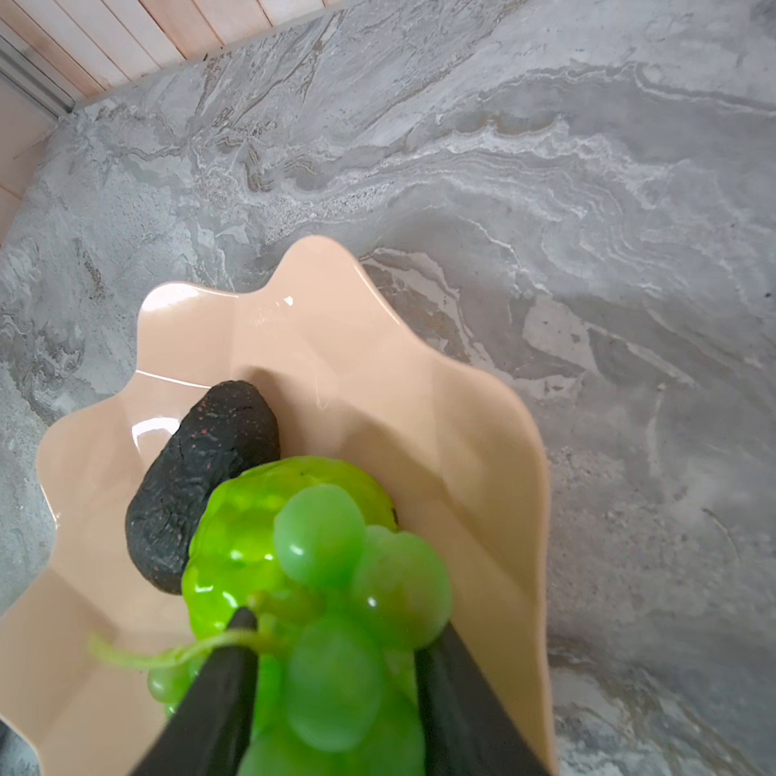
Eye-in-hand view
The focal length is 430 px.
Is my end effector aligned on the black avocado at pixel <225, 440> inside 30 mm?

no

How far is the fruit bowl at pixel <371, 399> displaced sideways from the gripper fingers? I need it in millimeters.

I'd say 18 mm to the right.

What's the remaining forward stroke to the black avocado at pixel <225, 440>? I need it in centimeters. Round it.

9 cm along the approach axis.

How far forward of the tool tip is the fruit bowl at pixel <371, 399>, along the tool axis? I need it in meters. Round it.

Looks like 0.09 m.

